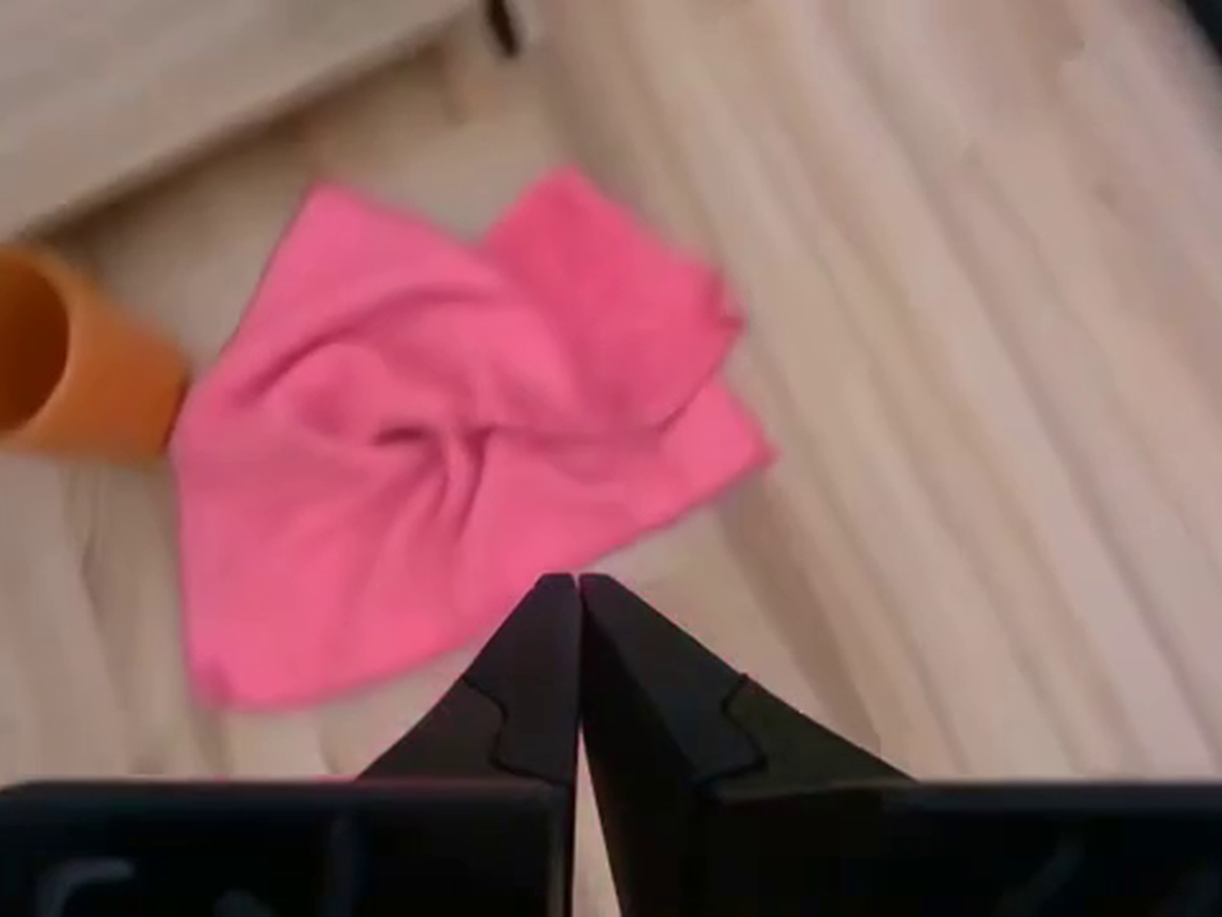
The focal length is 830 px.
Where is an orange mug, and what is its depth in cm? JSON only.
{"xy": [24, 365], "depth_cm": 39.0}
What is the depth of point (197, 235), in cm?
42.9
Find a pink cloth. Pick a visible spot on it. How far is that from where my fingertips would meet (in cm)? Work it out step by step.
Where the fingertips would meet: pixel (587, 606), depth ≈ 10.9 cm
Pink cloth: pixel (459, 416), depth ≈ 36.8 cm
Forward = object depth - fingertip depth = 36.8 - 10.9 = 25.9 cm
Right of the fingertips ≈ -3.2 cm
Down from the fingertips ≈ -4.1 cm
Total distance = sqrt(forward^2 + right^2 + down^2) = sqrt(25.9^2 + (-3.2)^2 + (-4.1)^2) = 26.4 cm
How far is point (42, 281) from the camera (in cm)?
35.3
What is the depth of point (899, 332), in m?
0.363
